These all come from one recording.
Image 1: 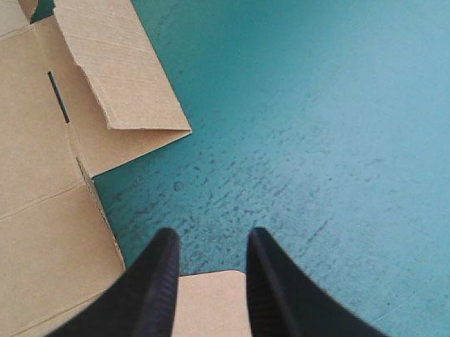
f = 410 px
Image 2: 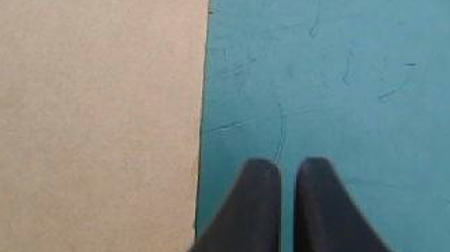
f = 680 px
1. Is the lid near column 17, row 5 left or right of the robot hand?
Left, I think.
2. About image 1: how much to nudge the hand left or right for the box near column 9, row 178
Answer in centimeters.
Approximately 18.3 centimeters left.
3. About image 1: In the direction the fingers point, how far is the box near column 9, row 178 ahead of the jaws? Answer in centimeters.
Estimated 24.3 centimeters.
